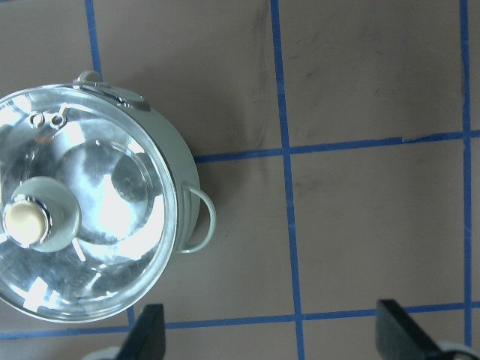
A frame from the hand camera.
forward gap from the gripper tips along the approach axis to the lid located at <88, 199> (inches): 9
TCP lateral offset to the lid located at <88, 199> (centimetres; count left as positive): 19
